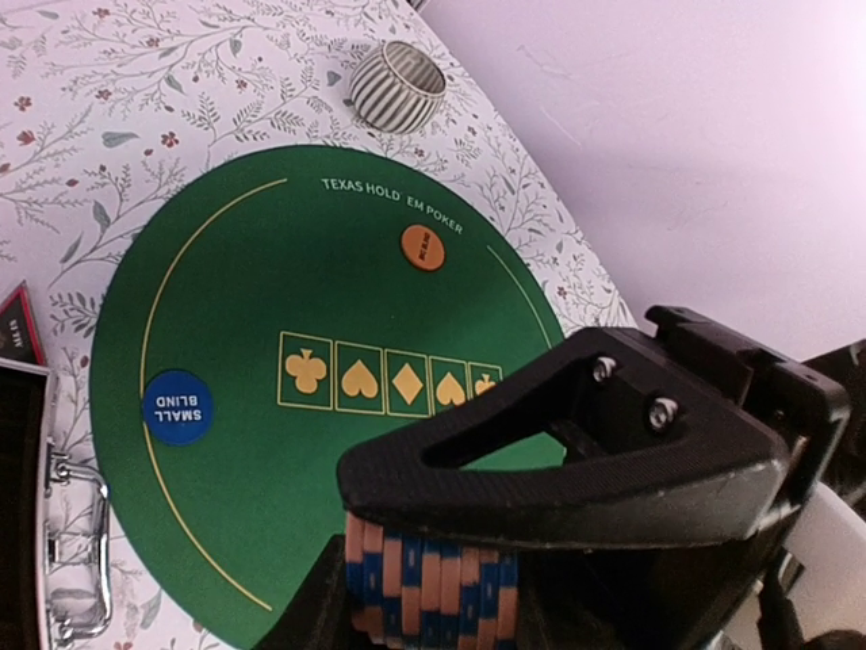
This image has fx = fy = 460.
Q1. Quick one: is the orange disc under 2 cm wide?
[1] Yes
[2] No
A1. [2] No

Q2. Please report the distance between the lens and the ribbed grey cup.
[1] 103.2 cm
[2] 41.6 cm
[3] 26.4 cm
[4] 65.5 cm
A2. [2] 41.6 cm

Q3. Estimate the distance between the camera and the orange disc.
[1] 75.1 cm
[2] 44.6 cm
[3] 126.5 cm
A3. [2] 44.6 cm

